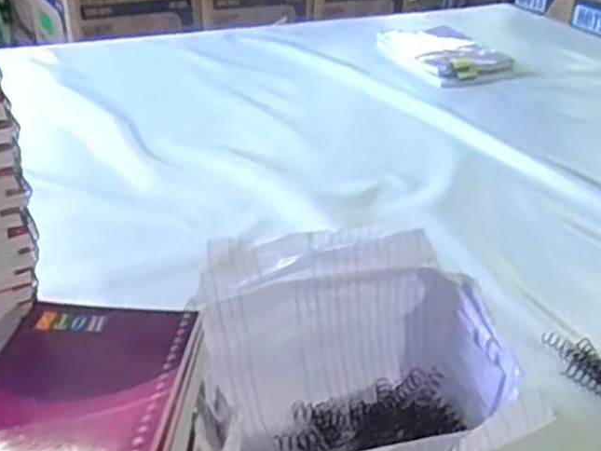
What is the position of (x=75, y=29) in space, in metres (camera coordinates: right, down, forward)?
(-0.491, -0.431, 1.689)

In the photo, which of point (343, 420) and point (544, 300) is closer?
point (343, 420)

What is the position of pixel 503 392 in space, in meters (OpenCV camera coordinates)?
(0.132, 0.109, 0.464)

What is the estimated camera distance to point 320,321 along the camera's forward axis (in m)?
0.53

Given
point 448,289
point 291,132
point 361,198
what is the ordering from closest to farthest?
1. point 448,289
2. point 361,198
3. point 291,132

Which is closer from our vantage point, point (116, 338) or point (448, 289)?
point (116, 338)

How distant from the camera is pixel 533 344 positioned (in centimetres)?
60.4

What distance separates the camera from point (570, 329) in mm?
626

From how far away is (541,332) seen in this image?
614mm

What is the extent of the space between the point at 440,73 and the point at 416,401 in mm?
738

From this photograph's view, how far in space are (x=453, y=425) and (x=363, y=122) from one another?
559 millimetres

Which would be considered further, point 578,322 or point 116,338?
point 578,322

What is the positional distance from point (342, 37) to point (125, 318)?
3.249 ft

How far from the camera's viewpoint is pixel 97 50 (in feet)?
3.82

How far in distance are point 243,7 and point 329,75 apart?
2.540ft

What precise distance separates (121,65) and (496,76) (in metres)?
0.58

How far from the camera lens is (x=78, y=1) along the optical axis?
5.452ft

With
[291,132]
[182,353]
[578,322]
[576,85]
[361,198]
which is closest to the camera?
[182,353]

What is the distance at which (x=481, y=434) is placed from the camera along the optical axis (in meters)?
0.40

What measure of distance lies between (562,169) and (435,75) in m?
0.33

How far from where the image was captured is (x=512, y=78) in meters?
1.18

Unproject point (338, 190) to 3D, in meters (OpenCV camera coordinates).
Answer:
(0.045, -0.041, 0.859)

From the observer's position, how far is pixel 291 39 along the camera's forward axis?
1.26m
